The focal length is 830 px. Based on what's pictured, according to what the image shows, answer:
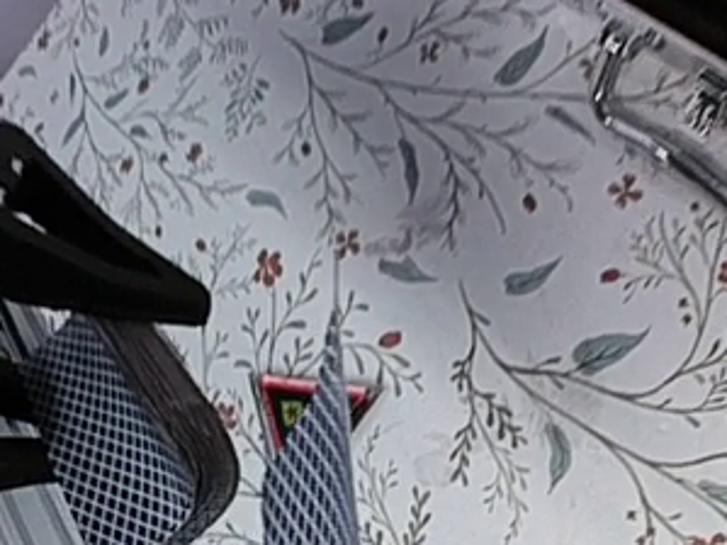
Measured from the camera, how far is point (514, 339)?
1.092 feet

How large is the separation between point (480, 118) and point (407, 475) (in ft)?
0.533

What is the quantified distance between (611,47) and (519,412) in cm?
15.2

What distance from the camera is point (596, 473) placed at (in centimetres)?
29.9

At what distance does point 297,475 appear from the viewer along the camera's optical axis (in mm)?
125

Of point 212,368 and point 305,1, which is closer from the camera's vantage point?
point 212,368

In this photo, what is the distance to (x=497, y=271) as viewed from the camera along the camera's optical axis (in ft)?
1.135

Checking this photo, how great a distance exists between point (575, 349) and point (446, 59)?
15.9 centimetres

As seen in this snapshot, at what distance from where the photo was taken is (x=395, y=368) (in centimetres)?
35.8

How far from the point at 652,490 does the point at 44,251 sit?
224mm

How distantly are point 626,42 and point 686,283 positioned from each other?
0.328 ft

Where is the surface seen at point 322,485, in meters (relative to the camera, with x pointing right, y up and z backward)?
(-0.006, -0.031, -0.120)

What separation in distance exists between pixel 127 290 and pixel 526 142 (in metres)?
0.214

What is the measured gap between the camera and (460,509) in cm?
32.3

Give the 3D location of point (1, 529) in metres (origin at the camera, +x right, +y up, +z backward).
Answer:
(-0.222, -0.159, -0.462)

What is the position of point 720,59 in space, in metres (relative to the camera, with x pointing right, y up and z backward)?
(0.134, 0.079, -0.285)

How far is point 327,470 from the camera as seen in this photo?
12.0 cm

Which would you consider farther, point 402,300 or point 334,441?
point 402,300

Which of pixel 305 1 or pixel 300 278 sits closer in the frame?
pixel 300 278

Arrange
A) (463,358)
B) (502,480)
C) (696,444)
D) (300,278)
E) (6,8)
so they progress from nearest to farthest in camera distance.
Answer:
(696,444) → (502,480) → (463,358) → (300,278) → (6,8)

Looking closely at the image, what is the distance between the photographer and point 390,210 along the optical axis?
384mm

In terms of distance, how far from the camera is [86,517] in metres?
0.199

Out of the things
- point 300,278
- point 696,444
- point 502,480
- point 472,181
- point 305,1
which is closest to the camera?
point 696,444
